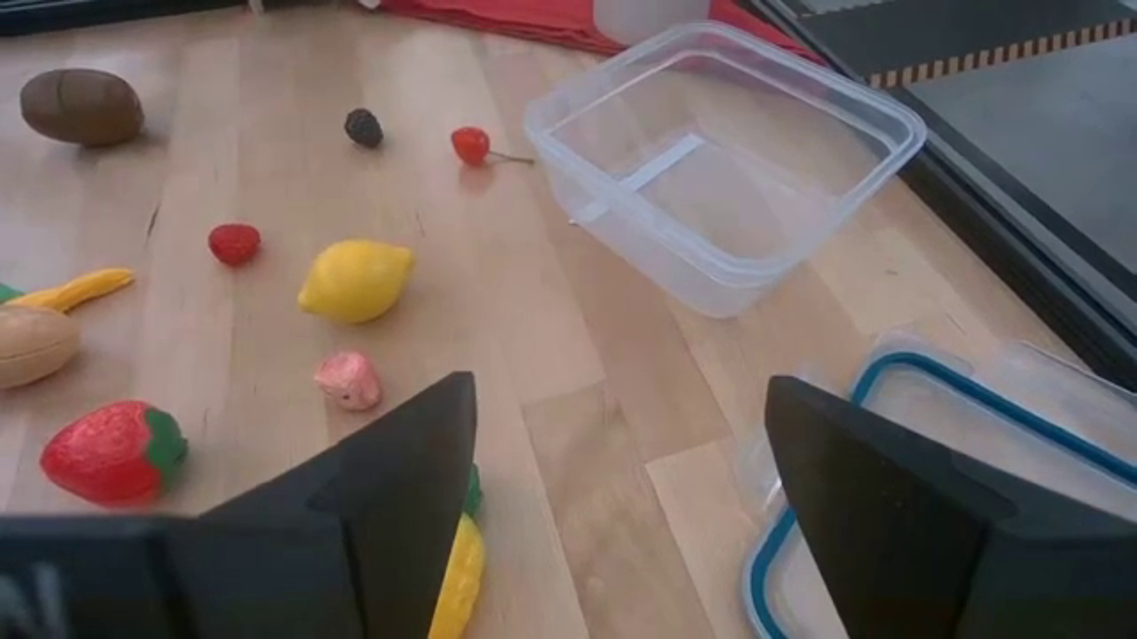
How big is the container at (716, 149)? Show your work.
Actual size ~ 16.5 cm
Opposite edges: (605, 242), (797, 58)
Apparent size = sqrt((797 - 605)**2 + (242 - 58)**2) = 266 px
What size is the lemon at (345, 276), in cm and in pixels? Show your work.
Actual size ~ 4.7 cm
Opposite edges: (311, 266), (401, 292)
Apparent size = sqrt((401 - 311)**2 + (292 - 266)**2) = 94 px
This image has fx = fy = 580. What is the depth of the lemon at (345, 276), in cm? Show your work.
Distance = focal length * actual size / apparent size = 580 * 4.7 / 94 = 29.0 cm
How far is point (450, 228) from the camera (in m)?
0.364
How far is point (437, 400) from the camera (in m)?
0.090
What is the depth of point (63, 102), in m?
0.382
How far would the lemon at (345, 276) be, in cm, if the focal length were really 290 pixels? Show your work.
Distance = focal length * actual size / apparent size = 290 * 4.7 / 94 = 14.5 cm
